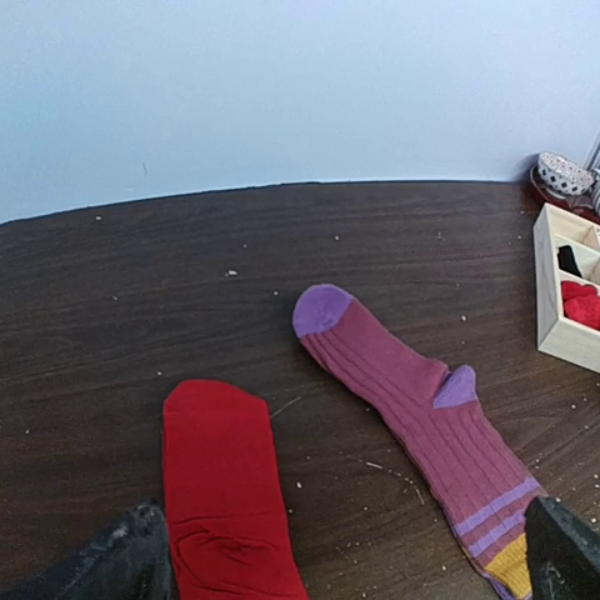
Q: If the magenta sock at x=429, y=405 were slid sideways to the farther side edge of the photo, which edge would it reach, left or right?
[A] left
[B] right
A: A
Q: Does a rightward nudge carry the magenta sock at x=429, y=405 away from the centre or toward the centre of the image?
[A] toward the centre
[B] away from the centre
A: B
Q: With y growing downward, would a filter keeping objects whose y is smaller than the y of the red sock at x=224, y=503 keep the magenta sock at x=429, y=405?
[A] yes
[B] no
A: A
